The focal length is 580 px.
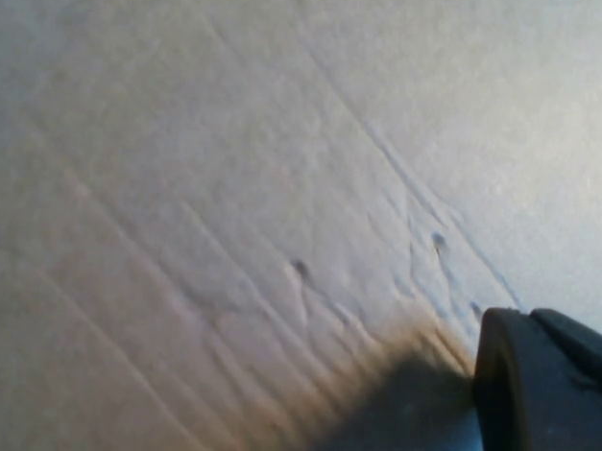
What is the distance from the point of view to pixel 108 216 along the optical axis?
10.4 cm

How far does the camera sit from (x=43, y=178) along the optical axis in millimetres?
101

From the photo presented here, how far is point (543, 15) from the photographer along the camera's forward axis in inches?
6.00

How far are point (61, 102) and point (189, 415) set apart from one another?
60 mm

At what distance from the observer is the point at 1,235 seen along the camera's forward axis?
0.097 m

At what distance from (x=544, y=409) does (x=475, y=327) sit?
4.5 cm

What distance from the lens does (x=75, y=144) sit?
10.4 centimetres

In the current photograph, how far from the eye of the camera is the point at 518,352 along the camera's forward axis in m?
0.096

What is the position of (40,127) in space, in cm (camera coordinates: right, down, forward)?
(-4.5, -1.7, 10.2)

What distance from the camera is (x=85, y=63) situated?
0.107 meters

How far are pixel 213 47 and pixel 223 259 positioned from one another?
4.2cm

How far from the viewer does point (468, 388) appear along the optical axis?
0.122m

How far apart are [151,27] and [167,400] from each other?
0.069 metres

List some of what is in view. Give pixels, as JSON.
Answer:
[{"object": "cardboard", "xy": [236, 205]}]

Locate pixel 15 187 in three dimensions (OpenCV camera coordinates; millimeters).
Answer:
(-48, -6, 99)
